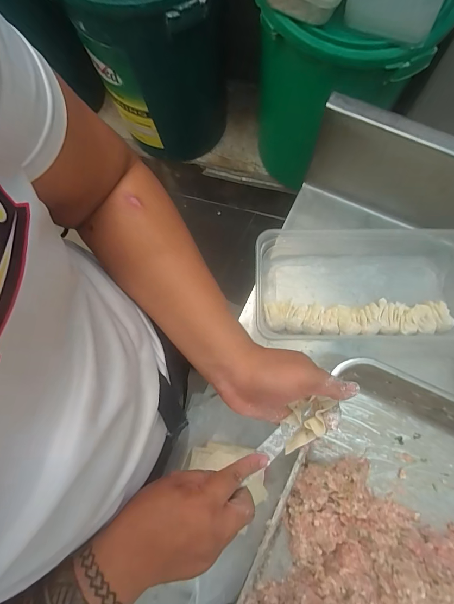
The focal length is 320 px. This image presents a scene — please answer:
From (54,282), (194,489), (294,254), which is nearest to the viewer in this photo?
(54,282)

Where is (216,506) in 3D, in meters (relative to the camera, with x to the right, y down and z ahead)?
(-0.009, 0.183, 0.274)

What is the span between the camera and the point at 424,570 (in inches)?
14.15

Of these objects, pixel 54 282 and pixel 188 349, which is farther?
pixel 188 349

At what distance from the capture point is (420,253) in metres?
0.513

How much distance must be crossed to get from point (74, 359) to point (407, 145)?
17.86 inches

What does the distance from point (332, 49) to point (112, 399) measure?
780mm

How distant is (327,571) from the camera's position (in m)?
0.383

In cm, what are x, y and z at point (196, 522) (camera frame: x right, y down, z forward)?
(-2.6, 19.2, 26.5)

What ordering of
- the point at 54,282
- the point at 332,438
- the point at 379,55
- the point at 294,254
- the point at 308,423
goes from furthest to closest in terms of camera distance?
the point at 379,55 → the point at 294,254 → the point at 332,438 → the point at 308,423 → the point at 54,282

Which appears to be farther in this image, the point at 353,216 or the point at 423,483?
the point at 353,216

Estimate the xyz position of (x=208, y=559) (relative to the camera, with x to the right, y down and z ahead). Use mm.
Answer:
(-17, 234, 274)

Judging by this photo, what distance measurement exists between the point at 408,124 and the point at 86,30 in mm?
811

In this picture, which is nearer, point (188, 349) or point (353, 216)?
point (188, 349)

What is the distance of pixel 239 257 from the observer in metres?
1.488

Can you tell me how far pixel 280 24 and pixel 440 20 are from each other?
32.5 cm

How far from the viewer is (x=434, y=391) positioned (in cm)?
38.9

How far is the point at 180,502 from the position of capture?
0.884 ft

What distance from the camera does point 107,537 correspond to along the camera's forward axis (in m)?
0.268

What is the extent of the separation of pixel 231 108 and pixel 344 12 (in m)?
0.639

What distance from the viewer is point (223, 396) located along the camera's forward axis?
0.316m

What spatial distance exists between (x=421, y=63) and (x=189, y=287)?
73.4 centimetres

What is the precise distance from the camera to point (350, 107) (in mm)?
404
